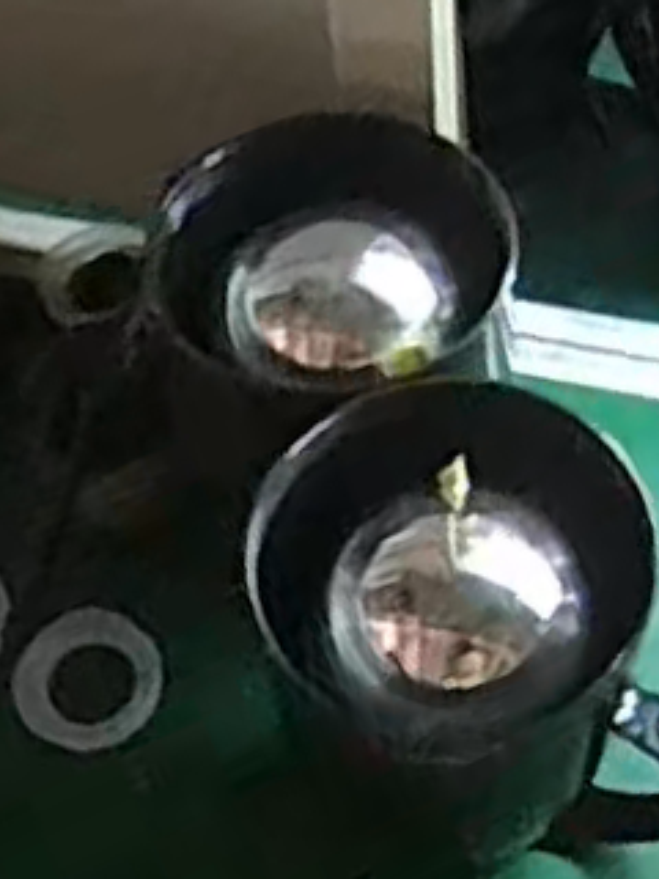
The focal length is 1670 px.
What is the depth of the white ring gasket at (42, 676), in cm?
69.2
